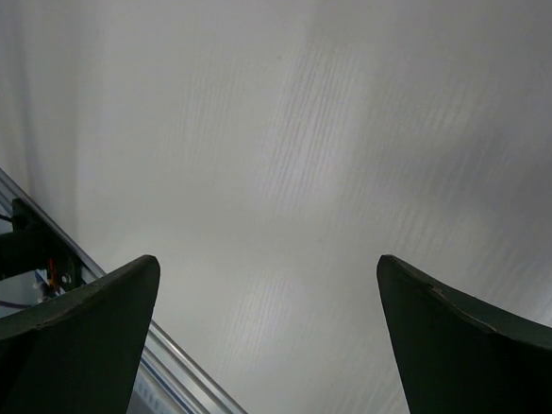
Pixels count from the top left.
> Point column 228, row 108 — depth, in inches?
approx. 11in
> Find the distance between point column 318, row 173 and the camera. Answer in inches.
approx. 9in
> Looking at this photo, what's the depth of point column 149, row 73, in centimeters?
approx. 32cm
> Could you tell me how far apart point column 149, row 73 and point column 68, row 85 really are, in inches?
approx. 6in
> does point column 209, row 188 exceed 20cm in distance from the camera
yes
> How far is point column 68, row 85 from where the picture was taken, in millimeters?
approx. 407mm
